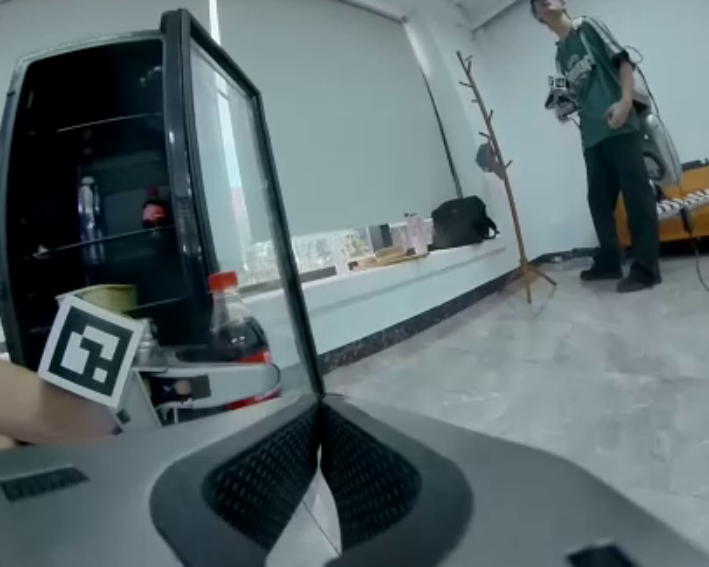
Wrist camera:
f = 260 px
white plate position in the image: not in frame
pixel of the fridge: column 96, row 211
